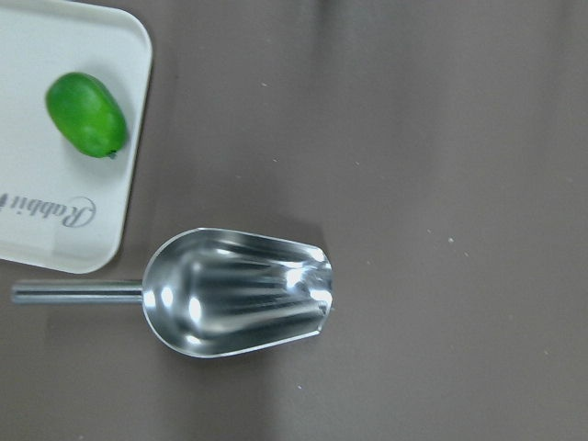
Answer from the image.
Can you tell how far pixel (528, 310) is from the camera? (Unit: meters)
0.350

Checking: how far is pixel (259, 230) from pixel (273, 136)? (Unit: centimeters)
8.0

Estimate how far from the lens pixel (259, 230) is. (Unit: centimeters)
35.8

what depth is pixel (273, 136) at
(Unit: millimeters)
357

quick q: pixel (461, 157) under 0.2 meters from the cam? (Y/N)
N

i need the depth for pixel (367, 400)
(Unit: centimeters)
35.5

